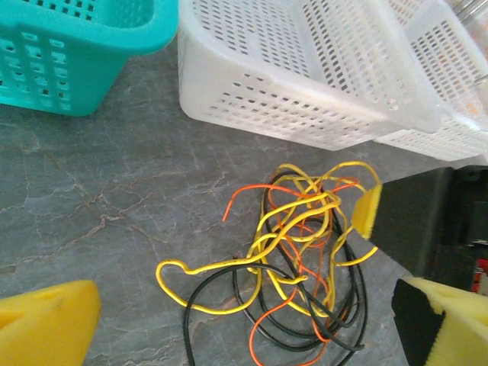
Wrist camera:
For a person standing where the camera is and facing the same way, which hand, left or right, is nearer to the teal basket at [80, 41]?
left
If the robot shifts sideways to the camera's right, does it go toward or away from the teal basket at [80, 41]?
away from
